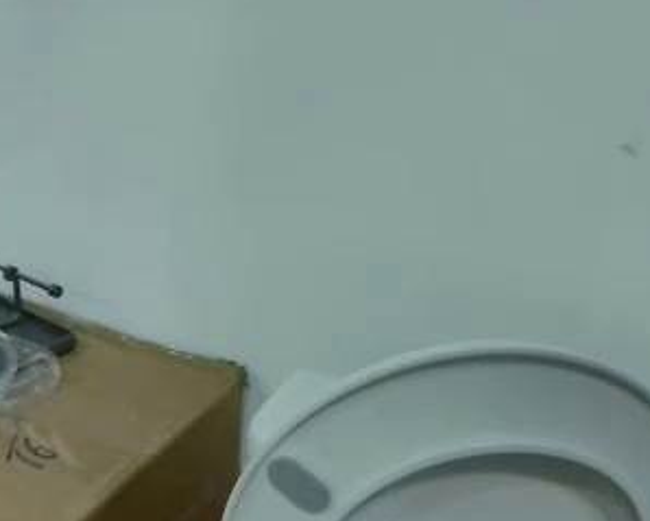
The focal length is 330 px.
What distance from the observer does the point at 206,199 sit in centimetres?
42.9

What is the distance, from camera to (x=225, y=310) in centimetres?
42.6

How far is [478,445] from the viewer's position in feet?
0.469

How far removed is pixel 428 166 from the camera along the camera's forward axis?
362mm

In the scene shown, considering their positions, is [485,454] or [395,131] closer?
[485,454]

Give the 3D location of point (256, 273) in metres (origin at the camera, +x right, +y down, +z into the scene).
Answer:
(-0.083, 0.014, 0.414)

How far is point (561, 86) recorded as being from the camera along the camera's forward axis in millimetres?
323

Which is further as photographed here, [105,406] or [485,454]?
[105,406]

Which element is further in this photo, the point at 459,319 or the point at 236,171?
the point at 236,171

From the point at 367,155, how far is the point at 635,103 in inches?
13.07

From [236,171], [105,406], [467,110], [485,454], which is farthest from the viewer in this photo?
[236,171]

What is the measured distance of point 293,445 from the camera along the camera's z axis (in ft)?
0.545

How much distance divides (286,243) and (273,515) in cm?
29.4

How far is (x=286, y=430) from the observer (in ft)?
0.544

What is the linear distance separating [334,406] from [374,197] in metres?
0.265

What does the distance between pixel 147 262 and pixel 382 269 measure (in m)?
0.317

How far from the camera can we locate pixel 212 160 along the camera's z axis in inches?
16.79

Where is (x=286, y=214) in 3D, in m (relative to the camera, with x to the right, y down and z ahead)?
(-0.044, -0.053, 0.403)

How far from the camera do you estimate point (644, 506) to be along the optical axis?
0.351 ft

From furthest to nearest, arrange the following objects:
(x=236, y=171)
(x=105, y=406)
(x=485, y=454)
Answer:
(x=236, y=171), (x=105, y=406), (x=485, y=454)

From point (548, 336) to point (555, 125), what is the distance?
0.814 feet

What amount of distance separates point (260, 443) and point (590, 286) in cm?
38.3

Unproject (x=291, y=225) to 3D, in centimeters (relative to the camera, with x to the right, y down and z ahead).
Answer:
(-3.9, -4.1, 40.2)
